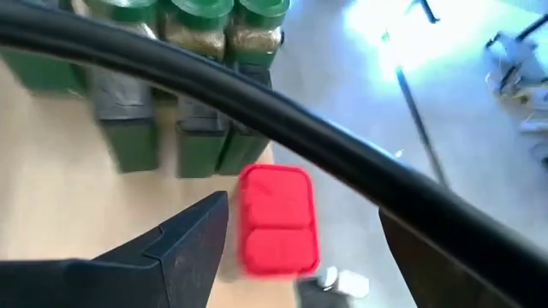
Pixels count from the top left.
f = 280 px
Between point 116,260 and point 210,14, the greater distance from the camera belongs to point 210,14.
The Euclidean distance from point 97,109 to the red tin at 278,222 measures twelve centimetres.
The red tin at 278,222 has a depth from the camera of fifteen centimetres.
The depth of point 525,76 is two hundred thirty-eight centimetres.
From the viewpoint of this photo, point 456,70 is two hundred thirty-three centimetres away.
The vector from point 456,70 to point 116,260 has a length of two hundred eighty-four centimetres.
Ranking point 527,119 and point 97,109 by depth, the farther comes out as point 527,119.
